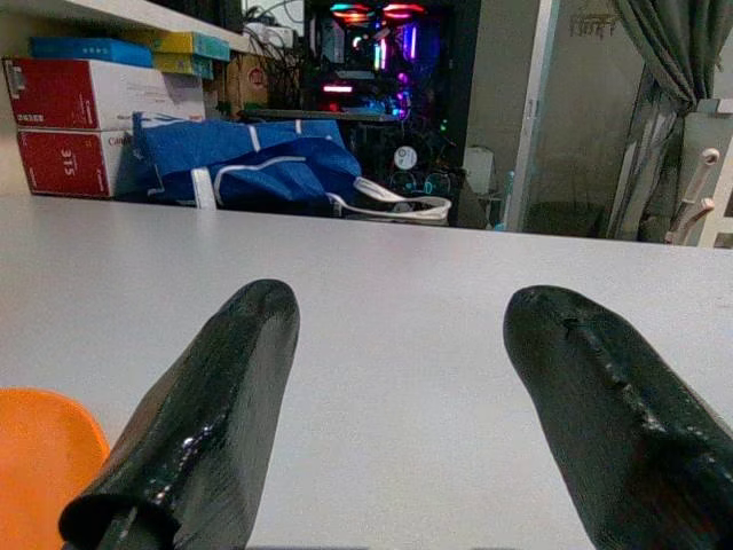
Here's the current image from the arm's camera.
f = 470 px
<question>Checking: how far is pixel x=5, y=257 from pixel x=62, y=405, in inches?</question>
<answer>Close to 13.3 in.</answer>
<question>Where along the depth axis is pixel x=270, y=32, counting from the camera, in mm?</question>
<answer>Roughly 1145 mm from the viewpoint.</answer>
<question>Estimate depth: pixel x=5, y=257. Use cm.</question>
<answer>Around 46.1 cm.</answer>
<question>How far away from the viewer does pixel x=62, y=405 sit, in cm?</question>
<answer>Maybe 21.6 cm.</answer>
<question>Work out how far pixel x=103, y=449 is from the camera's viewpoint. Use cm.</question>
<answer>It's roughly 19.4 cm from the lens.</answer>
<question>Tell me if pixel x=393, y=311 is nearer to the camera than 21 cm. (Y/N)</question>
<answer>N</answer>
